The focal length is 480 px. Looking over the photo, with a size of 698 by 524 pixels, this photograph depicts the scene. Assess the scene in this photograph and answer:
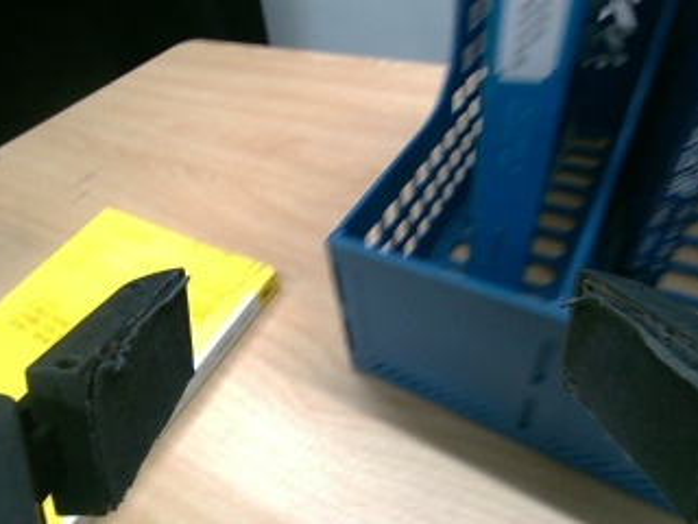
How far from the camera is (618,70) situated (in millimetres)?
320

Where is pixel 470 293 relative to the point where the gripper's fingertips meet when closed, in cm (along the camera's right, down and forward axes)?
(3.4, 0.4, 4.4)

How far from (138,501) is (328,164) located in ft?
0.855

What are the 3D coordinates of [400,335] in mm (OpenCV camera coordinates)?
(21, 30, 196)

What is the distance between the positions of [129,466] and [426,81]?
1.464 ft

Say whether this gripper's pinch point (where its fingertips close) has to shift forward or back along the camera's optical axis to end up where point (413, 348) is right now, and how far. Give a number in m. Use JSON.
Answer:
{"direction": "forward", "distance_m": 0.085}

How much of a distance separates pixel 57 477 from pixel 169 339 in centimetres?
2.6

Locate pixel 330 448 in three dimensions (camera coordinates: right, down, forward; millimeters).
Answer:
(-9, 85, 215)

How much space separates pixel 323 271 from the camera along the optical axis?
0.293 meters

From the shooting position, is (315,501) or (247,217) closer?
(315,501)

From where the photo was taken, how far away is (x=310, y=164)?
379 mm

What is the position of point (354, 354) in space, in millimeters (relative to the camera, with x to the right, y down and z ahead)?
(3, 45, 229)

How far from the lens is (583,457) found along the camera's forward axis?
186mm

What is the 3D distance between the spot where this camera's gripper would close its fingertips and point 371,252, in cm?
6.0

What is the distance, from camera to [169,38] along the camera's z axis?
1.539 metres

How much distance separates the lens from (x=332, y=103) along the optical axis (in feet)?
1.465

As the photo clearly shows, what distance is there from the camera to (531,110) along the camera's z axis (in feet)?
0.585

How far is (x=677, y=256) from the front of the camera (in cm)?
26.3

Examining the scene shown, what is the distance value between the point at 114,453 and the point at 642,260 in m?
0.205

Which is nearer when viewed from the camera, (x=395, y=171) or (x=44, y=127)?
(x=395, y=171)

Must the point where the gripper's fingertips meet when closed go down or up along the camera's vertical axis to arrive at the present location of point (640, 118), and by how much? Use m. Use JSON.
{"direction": "up", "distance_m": 0.066}

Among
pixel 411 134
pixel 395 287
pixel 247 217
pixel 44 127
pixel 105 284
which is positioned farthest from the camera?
pixel 44 127

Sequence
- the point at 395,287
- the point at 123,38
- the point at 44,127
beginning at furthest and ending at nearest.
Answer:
the point at 123,38 → the point at 44,127 → the point at 395,287

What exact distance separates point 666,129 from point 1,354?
0.330 m

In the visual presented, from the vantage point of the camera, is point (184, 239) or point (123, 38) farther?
point (123, 38)

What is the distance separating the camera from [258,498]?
20.3cm

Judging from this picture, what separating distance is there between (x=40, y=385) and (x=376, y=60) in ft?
1.648
